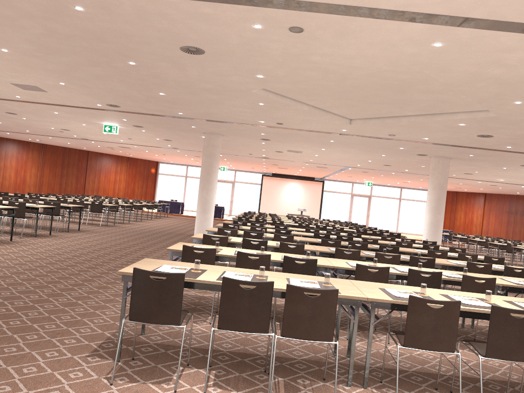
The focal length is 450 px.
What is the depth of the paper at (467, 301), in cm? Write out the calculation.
Opposite edges: (448, 295), (490, 306)
Physical span ≈ 42.7 cm
Apparent span = √((490 − 448)² + (306 − 295)²) = 43 px
Distance from the camera = focal length × physical span ÷ apparent span = 450 × 42.7 ÷ 43 = 446.9 cm
